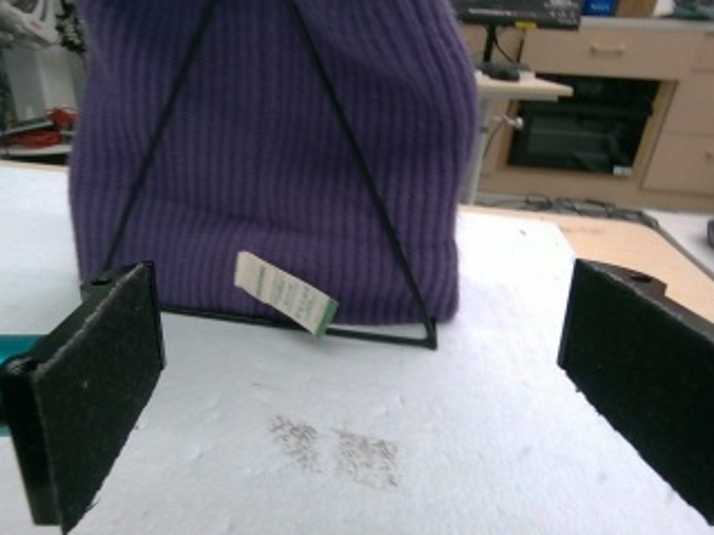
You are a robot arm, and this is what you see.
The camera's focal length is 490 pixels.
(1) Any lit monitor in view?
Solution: No.
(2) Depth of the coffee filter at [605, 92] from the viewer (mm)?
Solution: Not in the image.
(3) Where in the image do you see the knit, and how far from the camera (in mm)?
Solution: [273, 134], 226 mm
